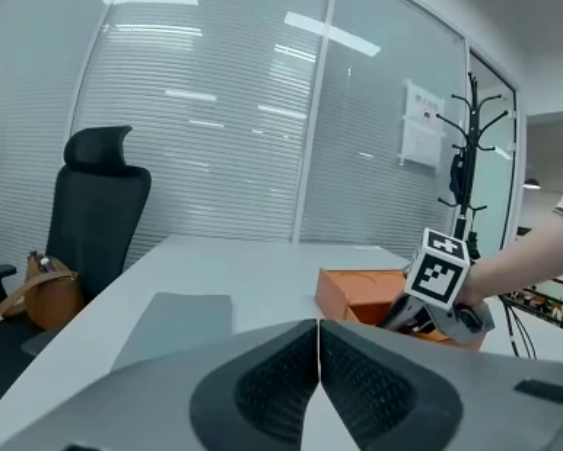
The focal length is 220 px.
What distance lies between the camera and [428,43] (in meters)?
0.97

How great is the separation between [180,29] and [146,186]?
0.75m

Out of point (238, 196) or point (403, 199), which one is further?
point (403, 199)

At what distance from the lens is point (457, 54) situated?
1.01m

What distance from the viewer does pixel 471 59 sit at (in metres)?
1.11

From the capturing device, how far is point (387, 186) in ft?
3.58

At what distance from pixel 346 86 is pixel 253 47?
0.49 meters

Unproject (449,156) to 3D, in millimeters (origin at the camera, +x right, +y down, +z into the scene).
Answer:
(1086, -446, 1138)

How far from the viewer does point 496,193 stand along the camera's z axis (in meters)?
1.39

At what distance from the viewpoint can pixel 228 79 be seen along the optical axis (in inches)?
33.69

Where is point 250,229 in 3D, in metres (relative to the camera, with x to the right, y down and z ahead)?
(-0.141, 0.020, 0.995)

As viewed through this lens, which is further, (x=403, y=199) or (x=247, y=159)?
(x=403, y=199)

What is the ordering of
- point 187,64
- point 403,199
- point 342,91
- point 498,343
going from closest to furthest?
point 498,343 < point 187,64 < point 342,91 < point 403,199

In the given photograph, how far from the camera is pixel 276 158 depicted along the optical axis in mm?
960

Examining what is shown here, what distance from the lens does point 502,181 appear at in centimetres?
138.4

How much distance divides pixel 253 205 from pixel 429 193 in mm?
1049

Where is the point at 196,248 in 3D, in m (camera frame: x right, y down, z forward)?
(-0.305, 0.084, 0.779)

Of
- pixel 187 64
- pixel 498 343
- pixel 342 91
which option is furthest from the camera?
pixel 342 91

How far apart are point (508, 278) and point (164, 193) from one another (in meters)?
1.08

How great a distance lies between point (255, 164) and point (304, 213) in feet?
1.05

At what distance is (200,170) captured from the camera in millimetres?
911

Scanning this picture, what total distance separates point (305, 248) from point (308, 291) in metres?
0.42

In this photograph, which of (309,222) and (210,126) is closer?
(210,126)
